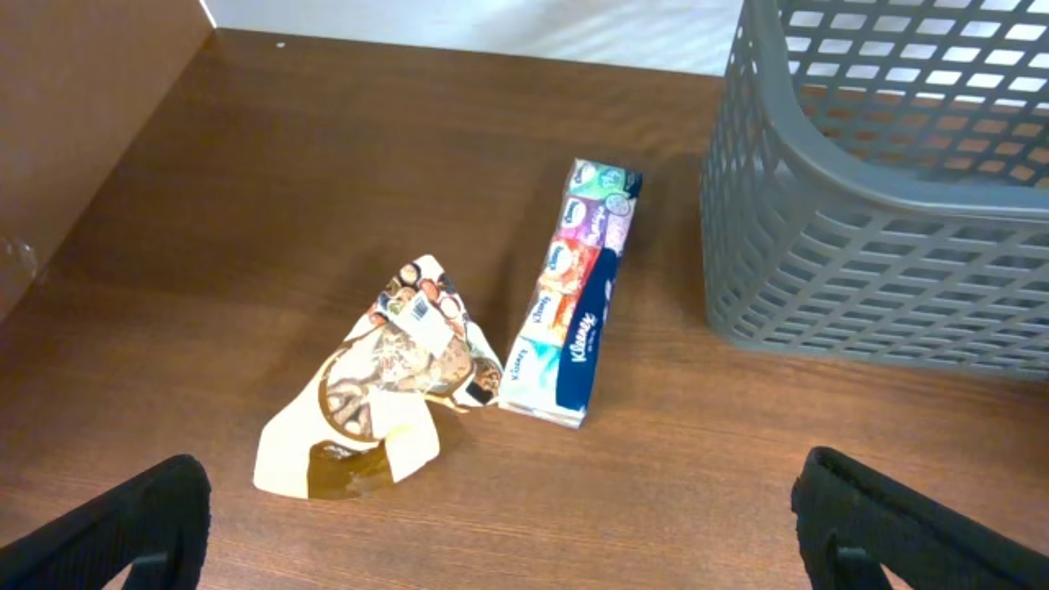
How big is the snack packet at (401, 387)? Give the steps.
Real size ~ 19.3 cm
Edge pixels: (307, 497), (466, 312)
Size in pixels = sqrt((466 - 307)**2 + (497 - 312)**2) = 244 px
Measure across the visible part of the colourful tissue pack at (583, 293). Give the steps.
Real size ~ 6.4 cm
Edge pixels: (538, 282), (608, 300)
Size in pixels = sqrt((608 - 538)**2 + (300 - 282)**2) = 72 px
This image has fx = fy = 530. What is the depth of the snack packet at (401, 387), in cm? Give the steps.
Distance = focal length * real size / size in pixels = 530 * 19.3 / 244 = 41.9 cm
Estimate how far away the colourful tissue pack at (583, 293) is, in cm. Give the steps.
Distance = focal length * real size / size in pixels = 530 * 6.4 / 72 = 47.1 cm
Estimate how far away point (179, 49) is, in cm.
69.2
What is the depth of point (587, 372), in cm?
44.1
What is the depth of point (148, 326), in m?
0.520
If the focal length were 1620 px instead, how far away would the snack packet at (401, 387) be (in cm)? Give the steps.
Distance = focal length * real size / size in pixels = 1620 * 19.3 / 244 = 128.1 cm
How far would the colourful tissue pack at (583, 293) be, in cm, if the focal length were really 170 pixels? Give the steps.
Distance = focal length * real size / size in pixels = 170 * 6.4 / 72 = 15.1 cm
